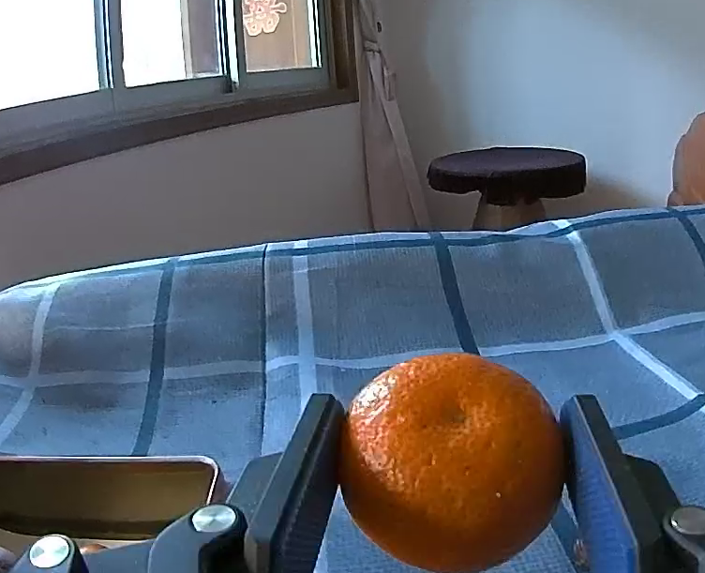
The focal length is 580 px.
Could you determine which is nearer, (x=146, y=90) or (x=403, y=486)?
(x=403, y=486)

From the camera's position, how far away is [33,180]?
3.686 feet

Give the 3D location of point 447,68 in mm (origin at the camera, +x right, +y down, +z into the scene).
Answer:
(415, -994, 2478)

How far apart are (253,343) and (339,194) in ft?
6.560

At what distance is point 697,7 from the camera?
1851 mm

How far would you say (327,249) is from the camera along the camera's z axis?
42.2 centimetres

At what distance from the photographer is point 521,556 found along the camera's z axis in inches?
8.00

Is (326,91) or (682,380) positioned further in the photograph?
(326,91)

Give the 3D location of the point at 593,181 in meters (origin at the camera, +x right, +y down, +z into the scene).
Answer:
(1.055, -0.462, 2.351)

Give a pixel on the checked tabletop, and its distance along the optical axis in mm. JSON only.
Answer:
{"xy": [442, 296], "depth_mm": 393}

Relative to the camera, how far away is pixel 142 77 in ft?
4.945

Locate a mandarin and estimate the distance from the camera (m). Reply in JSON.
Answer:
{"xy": [451, 461], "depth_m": 0.097}

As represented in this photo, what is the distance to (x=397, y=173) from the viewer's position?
2.472 meters

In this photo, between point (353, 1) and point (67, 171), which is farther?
point (353, 1)

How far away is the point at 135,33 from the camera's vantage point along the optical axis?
1453mm

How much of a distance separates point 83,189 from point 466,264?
113.4cm

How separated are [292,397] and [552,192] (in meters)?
1.890

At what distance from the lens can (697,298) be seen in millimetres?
372

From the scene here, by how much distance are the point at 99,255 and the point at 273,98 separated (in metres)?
0.883
